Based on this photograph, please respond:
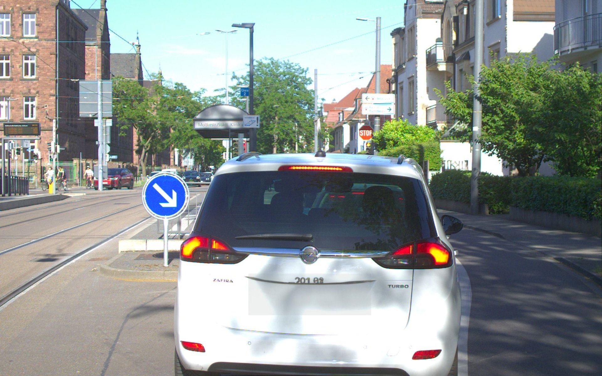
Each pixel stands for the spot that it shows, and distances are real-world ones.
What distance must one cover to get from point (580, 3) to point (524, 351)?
31.8 meters

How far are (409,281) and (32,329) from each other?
5.15 metres

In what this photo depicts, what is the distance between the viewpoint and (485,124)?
3454 cm

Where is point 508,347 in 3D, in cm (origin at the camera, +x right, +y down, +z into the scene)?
(188, 145, 963)

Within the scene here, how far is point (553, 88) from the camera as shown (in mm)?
30848

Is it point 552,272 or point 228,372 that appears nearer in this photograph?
point 228,372

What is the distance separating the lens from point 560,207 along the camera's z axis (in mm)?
27020

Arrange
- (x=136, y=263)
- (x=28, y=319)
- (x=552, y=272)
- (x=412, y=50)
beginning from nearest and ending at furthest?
(x=28, y=319)
(x=136, y=263)
(x=552, y=272)
(x=412, y=50)

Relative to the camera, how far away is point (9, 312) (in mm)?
11446

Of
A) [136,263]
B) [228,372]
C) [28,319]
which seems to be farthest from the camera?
[136,263]

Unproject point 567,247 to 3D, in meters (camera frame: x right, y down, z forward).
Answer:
(5.36, 1.26, 21.49)

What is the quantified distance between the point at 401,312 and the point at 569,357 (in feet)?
11.4

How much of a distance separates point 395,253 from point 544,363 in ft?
10.5

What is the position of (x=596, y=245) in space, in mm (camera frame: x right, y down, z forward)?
(6070, 1238, 21919)

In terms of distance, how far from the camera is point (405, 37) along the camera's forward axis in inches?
2976

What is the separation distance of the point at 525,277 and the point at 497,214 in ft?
60.9

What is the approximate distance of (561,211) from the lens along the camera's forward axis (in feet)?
88.8

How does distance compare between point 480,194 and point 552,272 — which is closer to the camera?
point 552,272

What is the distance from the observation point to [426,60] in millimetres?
67273

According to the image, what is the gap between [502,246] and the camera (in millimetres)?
21939

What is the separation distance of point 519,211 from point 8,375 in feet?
80.7

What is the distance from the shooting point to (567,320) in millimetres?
11574

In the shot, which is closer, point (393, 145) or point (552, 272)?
point (552, 272)
